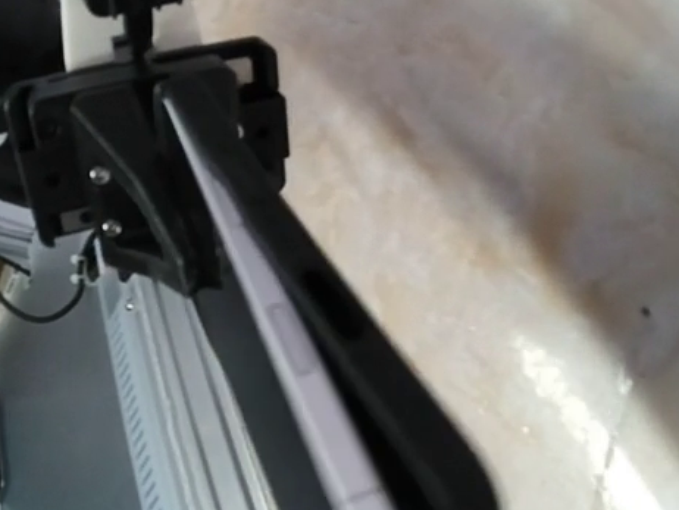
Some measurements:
Q: Point (213, 66) and point (2, 354): which one is nearer to the camera?
A: point (213, 66)
Q: Depth estimate for point (50, 13), please. No need to be exact. Write numbers in words.
A: thirty centimetres
Q: what is distance of point (374, 360) to the camera
No need to be exact. Write numbers in words.
A: fourteen centimetres
Q: Which of point (369, 421) and point (28, 2) is at the front, depth-wise?
A: point (369, 421)
Q: Depth to point (403, 296), please. No need to be exact. Write numbers in words.
A: thirty-three centimetres
Q: If I drew a straight line from point (50, 13) to point (28, 2), how long would it be? No need to be exact. Write numbers in words.
A: one centimetre
Q: How far are point (374, 360) and point (2, 354) from each other? No need to be exact. Write numbers in words.
A: eighty-eight centimetres
